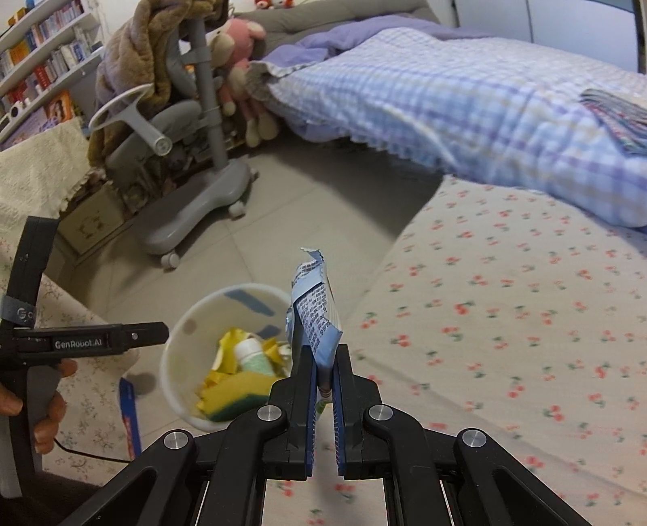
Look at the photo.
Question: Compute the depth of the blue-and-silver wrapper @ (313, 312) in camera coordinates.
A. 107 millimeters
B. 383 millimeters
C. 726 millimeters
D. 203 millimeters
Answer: A. 107 millimeters

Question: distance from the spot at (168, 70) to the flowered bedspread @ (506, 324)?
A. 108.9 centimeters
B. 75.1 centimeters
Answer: A. 108.9 centimeters

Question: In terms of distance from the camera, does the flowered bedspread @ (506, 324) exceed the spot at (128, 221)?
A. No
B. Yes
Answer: A. No

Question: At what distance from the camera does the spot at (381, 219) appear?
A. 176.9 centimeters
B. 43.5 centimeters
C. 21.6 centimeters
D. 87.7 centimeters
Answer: D. 87.7 centimeters

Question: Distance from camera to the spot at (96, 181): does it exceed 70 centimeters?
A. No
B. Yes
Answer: B. Yes

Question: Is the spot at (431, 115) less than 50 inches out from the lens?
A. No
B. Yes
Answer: B. Yes

